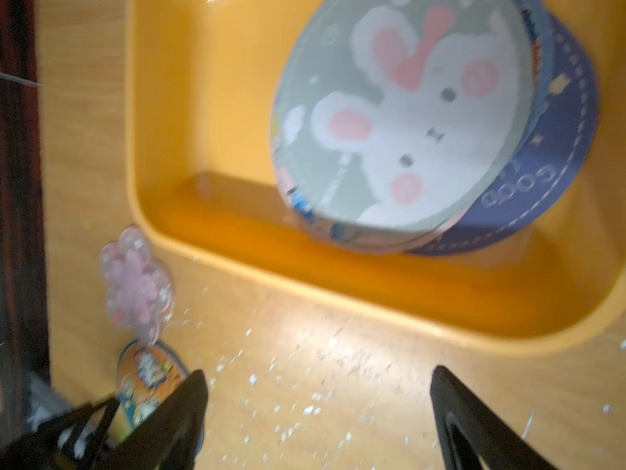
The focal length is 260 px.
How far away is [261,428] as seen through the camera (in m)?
0.303

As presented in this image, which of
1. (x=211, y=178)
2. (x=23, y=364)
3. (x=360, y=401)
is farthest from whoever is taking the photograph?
(x=23, y=364)

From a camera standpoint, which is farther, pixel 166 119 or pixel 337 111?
pixel 166 119

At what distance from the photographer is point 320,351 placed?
26.1 cm

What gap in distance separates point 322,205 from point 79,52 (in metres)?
0.431

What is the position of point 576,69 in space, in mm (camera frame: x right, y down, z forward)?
(162, -95, 163)

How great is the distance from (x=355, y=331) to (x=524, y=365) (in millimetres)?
126

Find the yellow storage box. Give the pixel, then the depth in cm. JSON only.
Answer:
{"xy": [218, 122], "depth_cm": 27.8}

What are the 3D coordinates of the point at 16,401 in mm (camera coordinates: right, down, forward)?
(-616, 321, 534)

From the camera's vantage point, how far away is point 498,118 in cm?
17.2

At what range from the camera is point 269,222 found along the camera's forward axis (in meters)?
0.267

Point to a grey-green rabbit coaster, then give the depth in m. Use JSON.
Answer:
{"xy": [400, 117], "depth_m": 0.189}

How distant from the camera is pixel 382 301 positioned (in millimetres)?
168

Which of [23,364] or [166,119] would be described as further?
[23,364]

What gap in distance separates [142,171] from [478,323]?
29.1 centimetres

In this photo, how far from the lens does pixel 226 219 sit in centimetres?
27.9

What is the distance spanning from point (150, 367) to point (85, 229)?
0.225m

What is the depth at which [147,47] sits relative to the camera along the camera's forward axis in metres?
0.230

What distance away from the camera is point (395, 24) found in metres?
0.185
